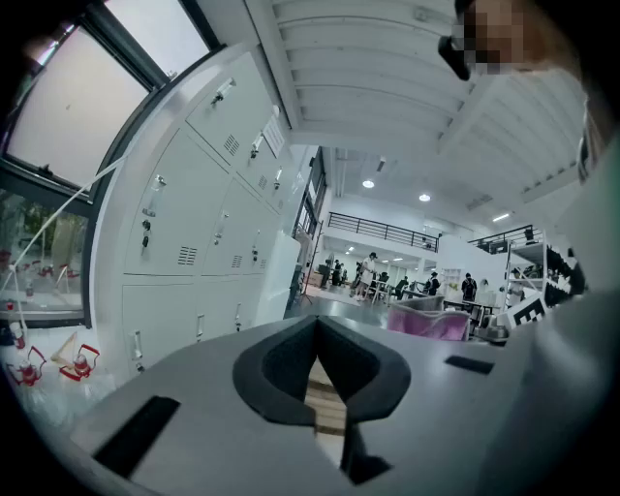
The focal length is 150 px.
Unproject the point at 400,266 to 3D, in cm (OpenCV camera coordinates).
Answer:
(332.8, 74.7, 500.8)

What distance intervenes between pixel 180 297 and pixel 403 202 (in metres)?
6.673

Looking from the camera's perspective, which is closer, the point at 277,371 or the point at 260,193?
the point at 277,371

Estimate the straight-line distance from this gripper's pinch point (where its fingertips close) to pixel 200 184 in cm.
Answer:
53.9

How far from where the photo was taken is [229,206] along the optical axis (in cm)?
55.5

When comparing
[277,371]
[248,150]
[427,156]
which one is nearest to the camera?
[277,371]

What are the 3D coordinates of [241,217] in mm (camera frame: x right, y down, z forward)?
(-336, -142, 651)

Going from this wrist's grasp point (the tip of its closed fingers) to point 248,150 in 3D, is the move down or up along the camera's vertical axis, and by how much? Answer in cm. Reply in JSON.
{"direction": "up", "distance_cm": 48.8}

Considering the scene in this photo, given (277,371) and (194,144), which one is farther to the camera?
(194,144)

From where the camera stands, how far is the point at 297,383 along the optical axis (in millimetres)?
77

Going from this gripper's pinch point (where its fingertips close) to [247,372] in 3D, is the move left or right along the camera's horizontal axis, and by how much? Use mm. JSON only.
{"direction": "left", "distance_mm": 34}

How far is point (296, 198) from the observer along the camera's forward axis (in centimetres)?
146.2

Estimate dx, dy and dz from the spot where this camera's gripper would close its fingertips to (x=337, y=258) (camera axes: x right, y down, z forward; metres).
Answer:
(0.885, 0.336, 4.971)

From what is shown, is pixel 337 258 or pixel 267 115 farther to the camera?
pixel 337 258

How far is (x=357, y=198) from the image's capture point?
5.166m

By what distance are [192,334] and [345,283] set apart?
4.752 m

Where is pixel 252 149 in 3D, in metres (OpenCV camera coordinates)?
(-0.278, -0.454, 0.579)

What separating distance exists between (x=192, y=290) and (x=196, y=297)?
45mm

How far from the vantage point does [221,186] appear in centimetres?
48.4

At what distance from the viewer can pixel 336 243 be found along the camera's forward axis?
506.5 cm

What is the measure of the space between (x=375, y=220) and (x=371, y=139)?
12.655ft

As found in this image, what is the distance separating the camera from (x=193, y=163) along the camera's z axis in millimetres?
341

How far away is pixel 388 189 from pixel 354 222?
197.3 cm

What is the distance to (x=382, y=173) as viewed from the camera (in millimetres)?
4616

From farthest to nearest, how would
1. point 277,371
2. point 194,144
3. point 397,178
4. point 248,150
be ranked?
point 397,178 > point 248,150 > point 194,144 > point 277,371

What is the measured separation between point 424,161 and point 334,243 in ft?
12.493

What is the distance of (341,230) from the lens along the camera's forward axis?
4.962 m
